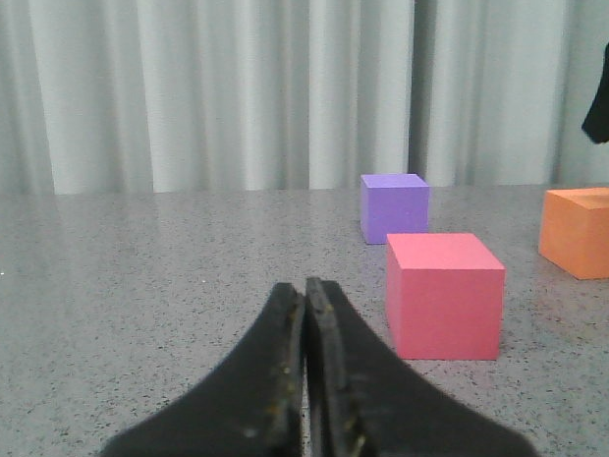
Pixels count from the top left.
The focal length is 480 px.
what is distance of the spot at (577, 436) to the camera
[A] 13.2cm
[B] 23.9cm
B
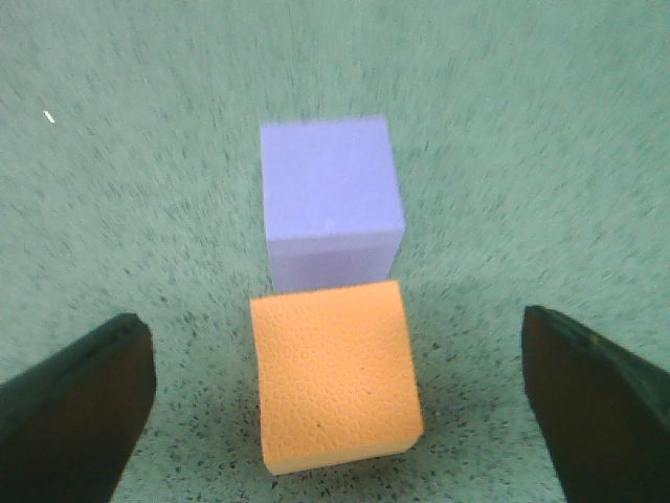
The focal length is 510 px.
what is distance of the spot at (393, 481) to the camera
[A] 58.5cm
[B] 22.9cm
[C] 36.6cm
B
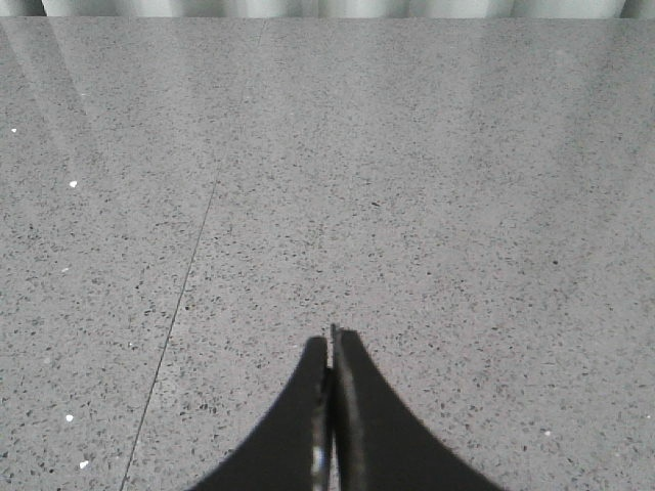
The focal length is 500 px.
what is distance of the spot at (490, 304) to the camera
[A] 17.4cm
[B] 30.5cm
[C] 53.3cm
B
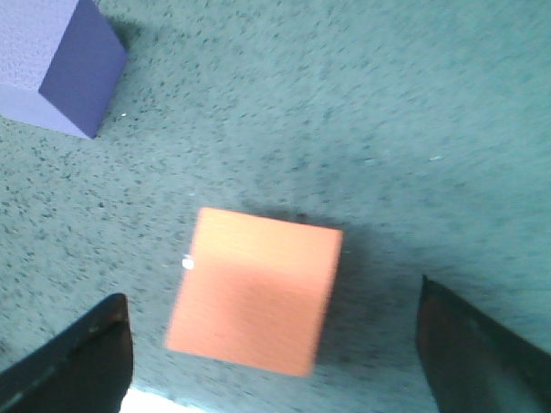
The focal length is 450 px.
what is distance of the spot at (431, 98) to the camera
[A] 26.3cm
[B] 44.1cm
A
